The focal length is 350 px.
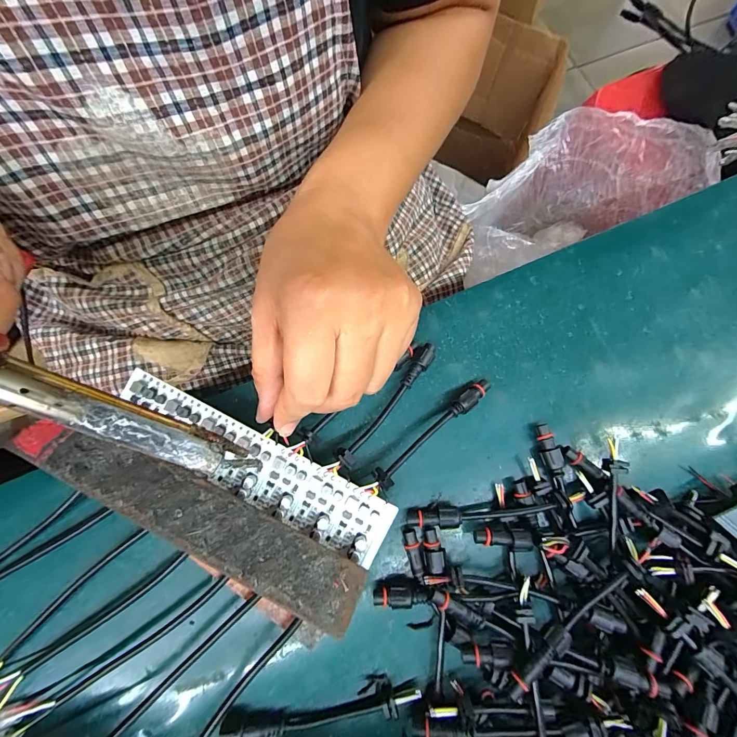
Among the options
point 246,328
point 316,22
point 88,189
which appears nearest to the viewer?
point 316,22

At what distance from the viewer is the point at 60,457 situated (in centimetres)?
17.7

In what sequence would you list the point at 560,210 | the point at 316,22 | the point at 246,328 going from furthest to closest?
1. the point at 560,210
2. the point at 246,328
3. the point at 316,22

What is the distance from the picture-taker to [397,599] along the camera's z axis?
199mm

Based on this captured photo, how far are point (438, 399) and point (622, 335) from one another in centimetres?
14.0

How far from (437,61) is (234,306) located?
21.9 centimetres

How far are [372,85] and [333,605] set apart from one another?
29.4 cm

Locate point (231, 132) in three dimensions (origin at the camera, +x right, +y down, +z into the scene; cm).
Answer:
(-7.1, -12.2, 18.2)

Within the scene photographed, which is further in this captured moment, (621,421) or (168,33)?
(621,421)

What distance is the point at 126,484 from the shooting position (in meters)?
0.177

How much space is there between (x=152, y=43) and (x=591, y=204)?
63.3 cm

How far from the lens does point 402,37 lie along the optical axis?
0.705 ft

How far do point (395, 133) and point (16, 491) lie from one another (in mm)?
321

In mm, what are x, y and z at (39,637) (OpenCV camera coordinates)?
(-188, 153, 201)

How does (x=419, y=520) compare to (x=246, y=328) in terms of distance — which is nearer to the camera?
(x=419, y=520)

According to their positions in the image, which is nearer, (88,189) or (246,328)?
(88,189)

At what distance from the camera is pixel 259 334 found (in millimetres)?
182

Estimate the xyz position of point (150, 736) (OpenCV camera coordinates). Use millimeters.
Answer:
(-118, 201, 192)

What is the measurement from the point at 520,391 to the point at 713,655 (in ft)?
0.527

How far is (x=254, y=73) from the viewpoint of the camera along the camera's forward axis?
166 mm

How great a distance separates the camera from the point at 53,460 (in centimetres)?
17.6

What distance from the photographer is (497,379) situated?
0.784ft

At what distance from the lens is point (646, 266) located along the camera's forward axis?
26.2 cm
